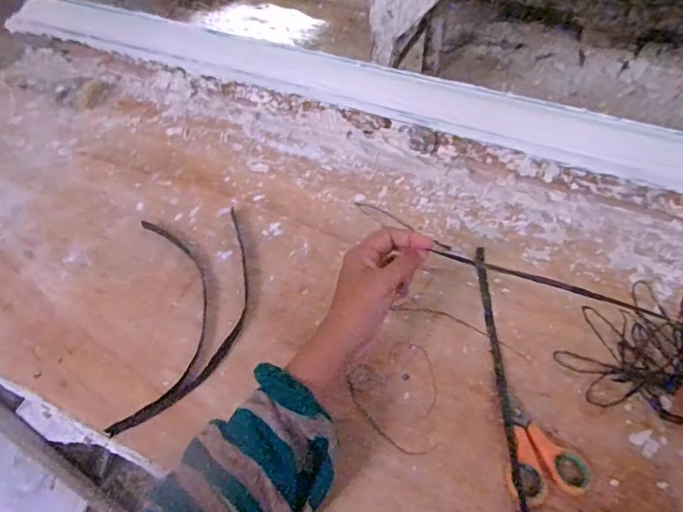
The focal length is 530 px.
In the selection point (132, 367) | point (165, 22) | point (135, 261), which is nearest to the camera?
point (132, 367)

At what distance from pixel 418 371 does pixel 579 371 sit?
14.7 cm

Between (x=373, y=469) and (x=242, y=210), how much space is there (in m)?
0.340

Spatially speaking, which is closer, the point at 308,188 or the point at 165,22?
the point at 308,188

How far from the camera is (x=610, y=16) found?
2.280 m

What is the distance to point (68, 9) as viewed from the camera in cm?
94.7

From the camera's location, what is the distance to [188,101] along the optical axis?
79.3 centimetres

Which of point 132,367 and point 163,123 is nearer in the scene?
point 132,367

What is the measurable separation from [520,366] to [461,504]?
0.475ft

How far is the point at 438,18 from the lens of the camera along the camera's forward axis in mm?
2183

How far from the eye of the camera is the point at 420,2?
1503 mm

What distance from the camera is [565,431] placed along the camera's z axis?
480 mm

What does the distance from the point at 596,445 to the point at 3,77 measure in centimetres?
96.9

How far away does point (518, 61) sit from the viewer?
2.423 m

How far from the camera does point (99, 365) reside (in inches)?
20.24

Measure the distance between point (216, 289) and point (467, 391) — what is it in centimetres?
27.3

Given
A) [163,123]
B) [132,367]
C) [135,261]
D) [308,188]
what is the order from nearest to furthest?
[132,367]
[135,261]
[308,188]
[163,123]

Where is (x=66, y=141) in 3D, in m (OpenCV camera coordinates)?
(-0.393, -0.164, 0.741)

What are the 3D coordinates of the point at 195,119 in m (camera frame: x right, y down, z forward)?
(-0.214, -0.199, 0.770)

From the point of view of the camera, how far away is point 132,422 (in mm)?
471

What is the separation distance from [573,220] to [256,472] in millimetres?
451

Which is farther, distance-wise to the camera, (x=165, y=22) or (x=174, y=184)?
(x=165, y=22)

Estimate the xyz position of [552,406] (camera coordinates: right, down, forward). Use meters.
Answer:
(0.190, 0.137, 0.493)
